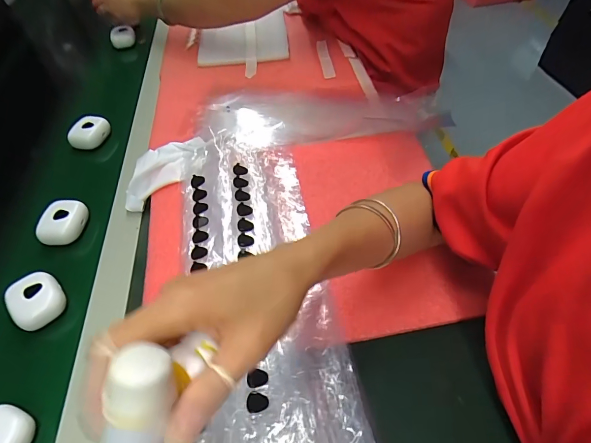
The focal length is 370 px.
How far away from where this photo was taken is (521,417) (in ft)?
0.81

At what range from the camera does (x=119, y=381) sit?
13.9 cm

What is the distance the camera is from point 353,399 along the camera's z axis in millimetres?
305

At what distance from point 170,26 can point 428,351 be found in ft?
2.18

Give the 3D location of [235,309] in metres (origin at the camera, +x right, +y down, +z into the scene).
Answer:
(-0.030, 0.044, 0.182)

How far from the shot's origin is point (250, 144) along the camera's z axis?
46.7 cm

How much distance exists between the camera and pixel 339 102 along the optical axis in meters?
0.57

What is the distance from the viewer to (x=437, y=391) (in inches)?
12.10

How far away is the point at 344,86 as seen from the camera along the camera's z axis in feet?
1.93

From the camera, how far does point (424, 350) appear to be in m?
0.33

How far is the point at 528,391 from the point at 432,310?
0.11 m

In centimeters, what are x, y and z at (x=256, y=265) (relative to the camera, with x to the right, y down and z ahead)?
(-2.1, 2.4, 20.1)

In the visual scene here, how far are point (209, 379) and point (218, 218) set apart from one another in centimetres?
25.1

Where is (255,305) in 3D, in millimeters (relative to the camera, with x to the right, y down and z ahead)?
(-20, 43, 186)

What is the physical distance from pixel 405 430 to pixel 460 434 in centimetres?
4.3

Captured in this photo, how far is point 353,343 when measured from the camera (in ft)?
1.11

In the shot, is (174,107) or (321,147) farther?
(174,107)

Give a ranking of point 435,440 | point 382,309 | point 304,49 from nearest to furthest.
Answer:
point 435,440 → point 382,309 → point 304,49

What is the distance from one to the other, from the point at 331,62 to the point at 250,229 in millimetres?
375

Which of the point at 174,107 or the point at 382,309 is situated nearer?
the point at 382,309

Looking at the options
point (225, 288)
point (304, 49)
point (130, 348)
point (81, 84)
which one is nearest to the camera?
point (130, 348)

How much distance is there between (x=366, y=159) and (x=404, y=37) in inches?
15.24

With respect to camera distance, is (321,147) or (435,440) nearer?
(435,440)
